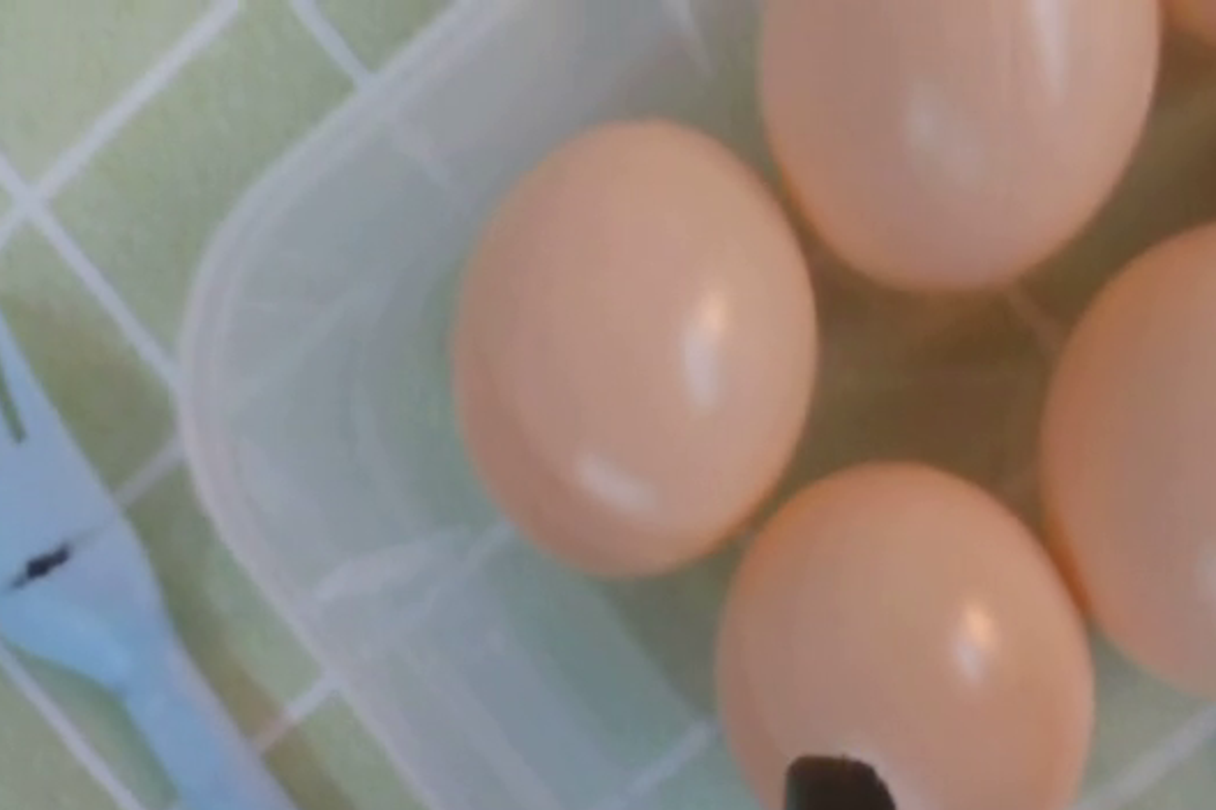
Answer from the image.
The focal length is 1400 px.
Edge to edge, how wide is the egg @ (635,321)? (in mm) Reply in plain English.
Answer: In reality, the egg @ (635,321) is 47 mm wide.
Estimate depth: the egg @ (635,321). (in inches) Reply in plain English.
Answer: From the viewpoint of this photo, the egg @ (635,321) is 6.1 in away.
